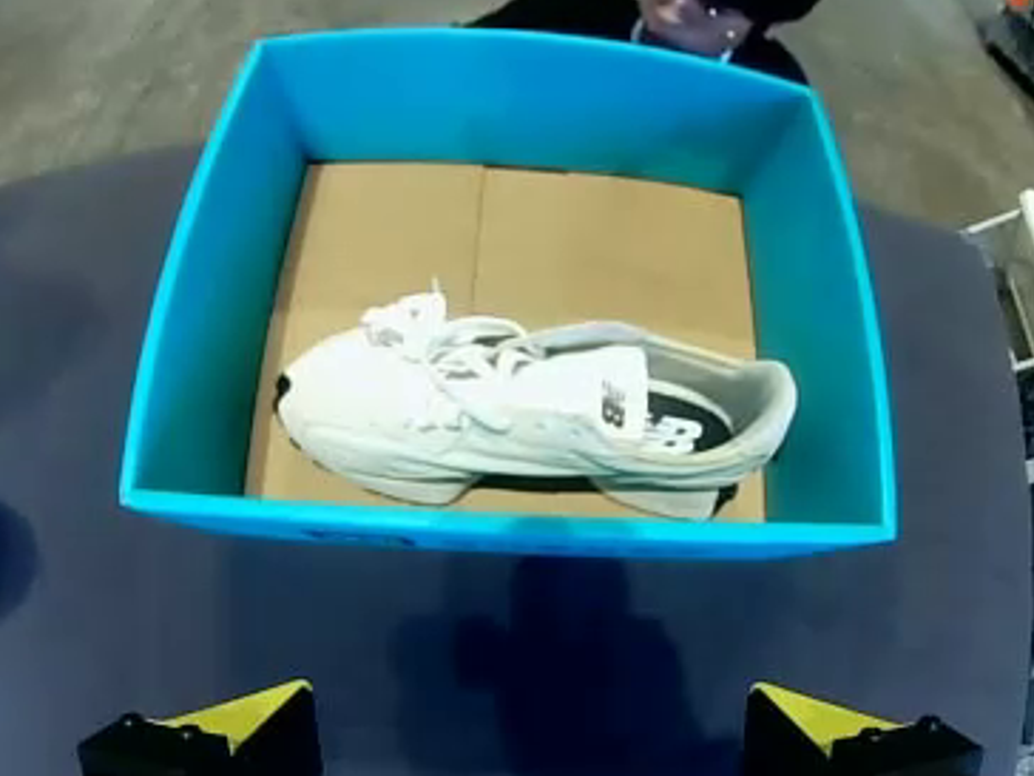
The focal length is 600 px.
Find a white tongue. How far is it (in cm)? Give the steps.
Pixel: (597, 382)
Edges: (504, 393), (646, 393)
Span in the image = 646 - 504 = 142 px
True span ≈ 7.0 cm
Distance from the camera = focal length · true span / span in the image = 600 · 7.0 / 142 = 29.6 cm
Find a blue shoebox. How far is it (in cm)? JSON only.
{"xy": [484, 98], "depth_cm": 34.6}
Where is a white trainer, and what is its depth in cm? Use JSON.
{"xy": [421, 405], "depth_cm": 29.9}
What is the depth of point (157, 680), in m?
0.338
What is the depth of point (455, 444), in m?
0.303
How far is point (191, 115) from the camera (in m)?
1.263
